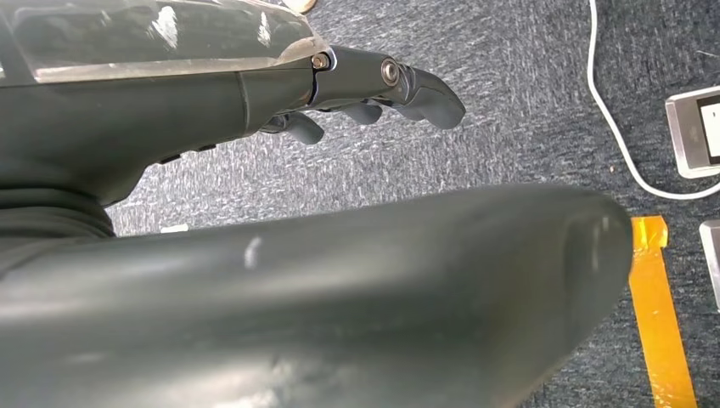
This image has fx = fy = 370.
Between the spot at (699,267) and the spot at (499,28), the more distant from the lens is the spot at (499,28).
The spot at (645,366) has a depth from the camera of 48 cm.
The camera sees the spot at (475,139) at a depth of 59 cm.
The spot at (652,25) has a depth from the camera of 49 cm.
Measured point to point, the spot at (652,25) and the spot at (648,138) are 16 cm apart.
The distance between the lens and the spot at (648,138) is 49 cm.
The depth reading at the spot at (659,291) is 47 cm.
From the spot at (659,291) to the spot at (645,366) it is 10 cm.
